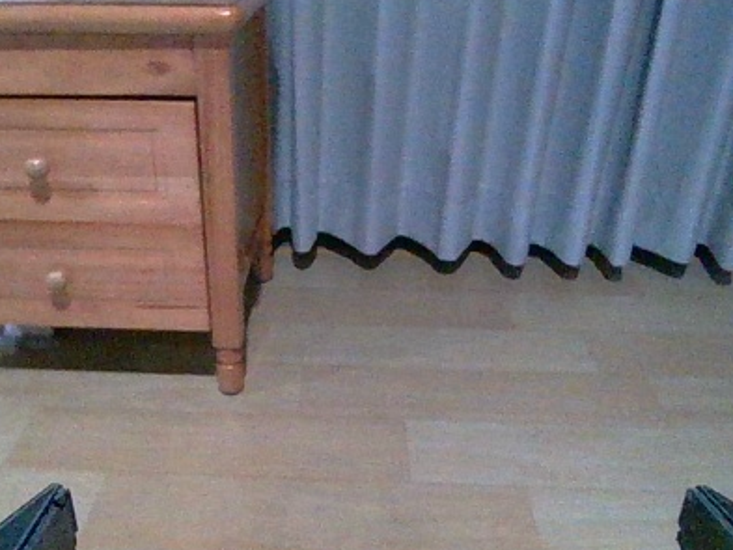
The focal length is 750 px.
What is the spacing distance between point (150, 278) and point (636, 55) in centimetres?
80.3

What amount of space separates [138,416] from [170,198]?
0.315 m

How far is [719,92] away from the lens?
1.184 meters

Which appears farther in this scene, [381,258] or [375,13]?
[381,258]

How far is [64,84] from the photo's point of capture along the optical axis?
80.8 centimetres

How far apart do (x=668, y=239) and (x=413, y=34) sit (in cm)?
55.8

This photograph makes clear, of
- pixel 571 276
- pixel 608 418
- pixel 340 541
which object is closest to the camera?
pixel 340 541

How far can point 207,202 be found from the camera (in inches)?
33.77

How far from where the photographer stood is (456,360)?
1.150 meters

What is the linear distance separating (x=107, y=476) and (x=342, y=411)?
325mm

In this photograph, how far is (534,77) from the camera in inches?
46.92

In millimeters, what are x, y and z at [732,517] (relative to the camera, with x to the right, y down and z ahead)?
(45, 30, 92)

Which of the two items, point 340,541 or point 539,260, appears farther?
point 539,260

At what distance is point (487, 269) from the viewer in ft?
4.660

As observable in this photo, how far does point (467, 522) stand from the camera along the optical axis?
0.831 metres

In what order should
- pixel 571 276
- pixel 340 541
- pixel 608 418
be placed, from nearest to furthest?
pixel 340 541 < pixel 608 418 < pixel 571 276

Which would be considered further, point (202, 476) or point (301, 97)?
point (301, 97)

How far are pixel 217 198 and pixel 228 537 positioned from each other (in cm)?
38.4

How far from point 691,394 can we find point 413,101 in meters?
0.603

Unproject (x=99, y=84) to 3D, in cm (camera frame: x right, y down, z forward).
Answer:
(-29.0, -20.6, 80.9)

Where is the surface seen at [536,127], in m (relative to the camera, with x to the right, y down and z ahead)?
(0.264, -0.228, 1.214)

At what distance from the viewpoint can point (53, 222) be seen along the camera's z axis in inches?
33.99

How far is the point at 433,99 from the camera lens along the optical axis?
1.209 meters
